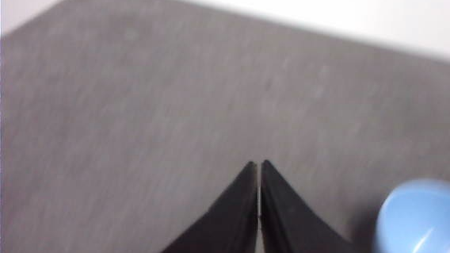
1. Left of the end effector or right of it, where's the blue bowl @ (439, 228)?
right
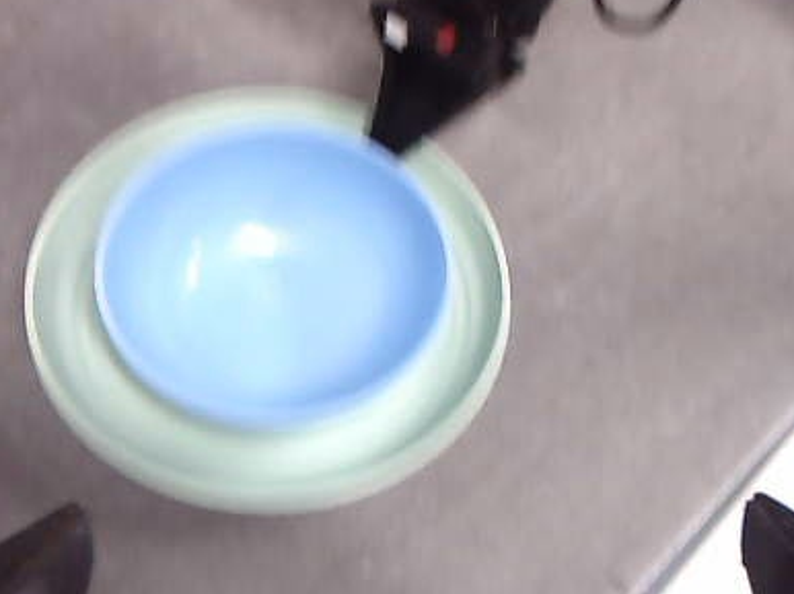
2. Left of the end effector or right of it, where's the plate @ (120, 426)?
left
